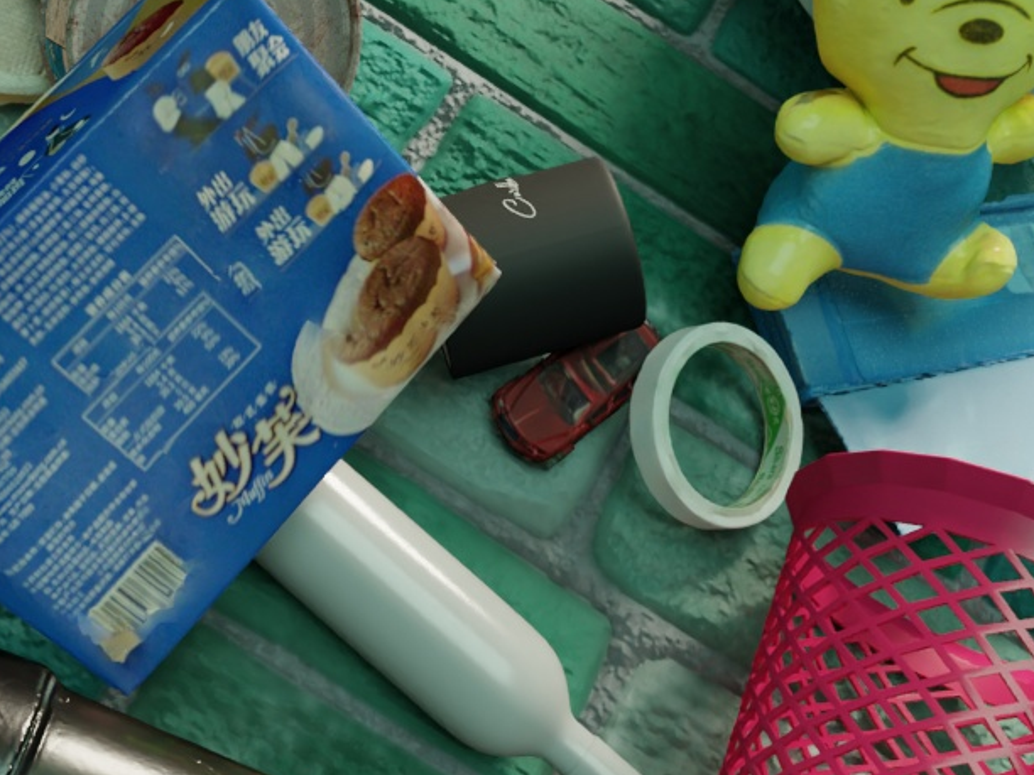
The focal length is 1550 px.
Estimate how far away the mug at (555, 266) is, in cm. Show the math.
Endpoints: (444, 345), (646, 295)
Actual span ≈ 9.3 cm
Span in the image = √((646 − 444)² + (345 − 295)²) = 208 px
Depth = focal length × actual span ÷ span in the image = 1550 × 9.3 ÷ 208 = 69.3 cm
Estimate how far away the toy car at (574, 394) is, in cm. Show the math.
Endpoints: (501, 439), (658, 339)
Actual span ≈ 8.5 cm
Span in the image = √((658 − 501)² + (439 − 339)²) = 186 px
Depth = focal length × actual span ÷ span in the image = 1550 × 8.5 ÷ 186 = 70.8 cm
